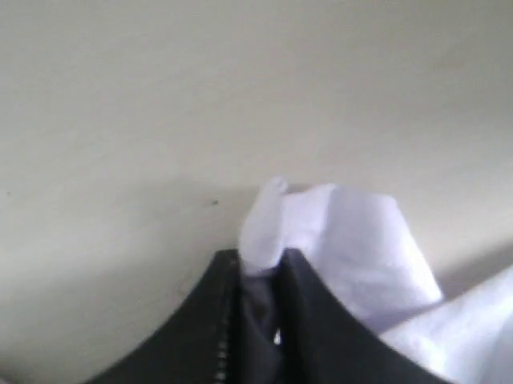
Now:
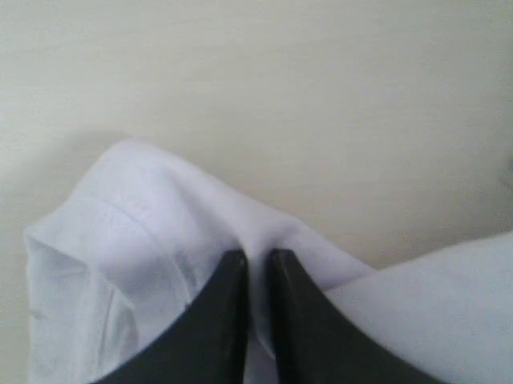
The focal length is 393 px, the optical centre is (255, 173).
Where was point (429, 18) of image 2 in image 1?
[83, 142]
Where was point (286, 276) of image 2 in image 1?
on the gripper
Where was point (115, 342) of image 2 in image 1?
out of view
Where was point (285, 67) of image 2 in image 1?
out of view
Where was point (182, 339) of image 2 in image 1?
on the gripper
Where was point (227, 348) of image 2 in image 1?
on the gripper
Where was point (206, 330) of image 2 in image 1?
on the gripper
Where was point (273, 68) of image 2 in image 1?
out of view
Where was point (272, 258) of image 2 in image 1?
on the gripper
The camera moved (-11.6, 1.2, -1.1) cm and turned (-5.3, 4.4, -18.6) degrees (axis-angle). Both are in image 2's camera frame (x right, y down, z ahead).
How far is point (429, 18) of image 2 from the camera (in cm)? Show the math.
Match in image 1: (83, 142)
Lens distortion: small
Corrected for the turn = (83, 142) rotated by (5.3, -4.4, 18.6) degrees = (69, 42)
Shift in x = 69 - 429 = -360 px
Pixels from centre = 69 - 255 = -186 px
Depth = (focal length * move right - pixels from centre * move ahead) / shift = (393 * (-11.6) - (-186) * (-1.1)) / (-360) = (-4558.8 - 204.6) / (-360) = -4763.4 / (-360) = 13.2 cm
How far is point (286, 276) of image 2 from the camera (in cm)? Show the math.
Match in image 1: it moves with the camera, so can't triangulate
Estimated depth ~ 9.7 cm
